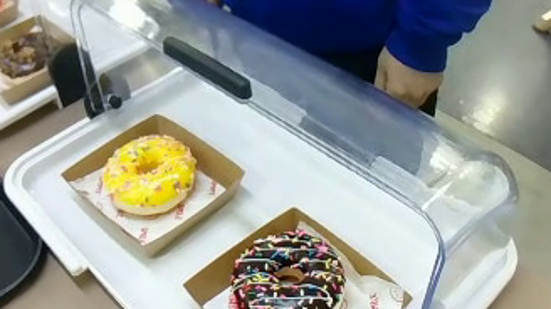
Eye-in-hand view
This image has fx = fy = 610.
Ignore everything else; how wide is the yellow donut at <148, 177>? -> 93 millimeters or so.
